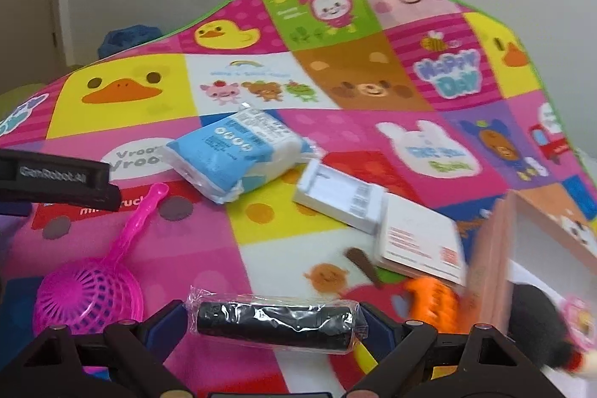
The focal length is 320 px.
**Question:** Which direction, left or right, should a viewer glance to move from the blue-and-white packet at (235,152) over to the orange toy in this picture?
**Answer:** right

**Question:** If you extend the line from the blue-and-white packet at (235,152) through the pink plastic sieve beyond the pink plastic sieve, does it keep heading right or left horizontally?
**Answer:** left

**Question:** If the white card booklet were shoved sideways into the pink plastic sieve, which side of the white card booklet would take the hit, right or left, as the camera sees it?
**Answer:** left

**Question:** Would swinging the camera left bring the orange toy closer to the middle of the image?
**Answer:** no

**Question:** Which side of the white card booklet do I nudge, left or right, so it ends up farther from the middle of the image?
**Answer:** left

